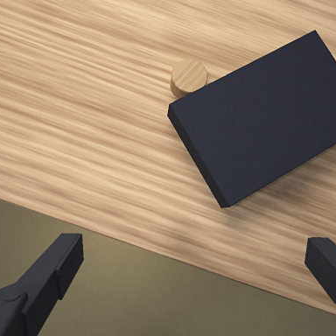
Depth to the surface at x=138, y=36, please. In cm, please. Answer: 35.9 centimeters
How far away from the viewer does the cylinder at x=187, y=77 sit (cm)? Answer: 32.7 centimeters
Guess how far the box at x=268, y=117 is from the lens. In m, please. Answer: 0.314 meters
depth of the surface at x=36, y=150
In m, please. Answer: 0.328 meters
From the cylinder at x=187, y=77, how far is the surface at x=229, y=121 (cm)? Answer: 6.8 centimeters
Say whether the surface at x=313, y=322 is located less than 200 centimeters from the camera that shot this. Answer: yes
